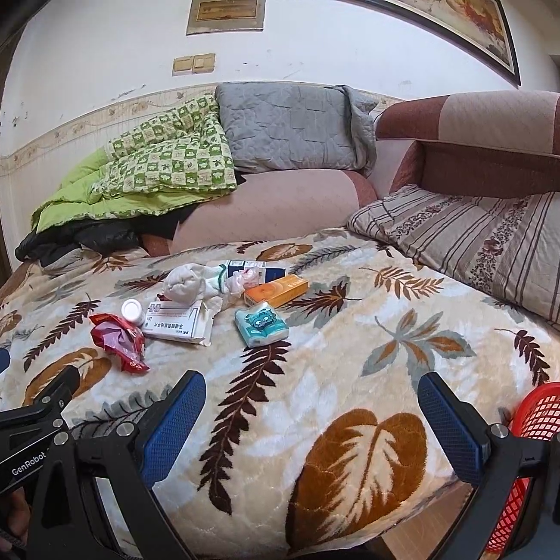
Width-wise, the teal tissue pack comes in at 56 millimeters.
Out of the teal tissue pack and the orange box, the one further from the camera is the orange box.
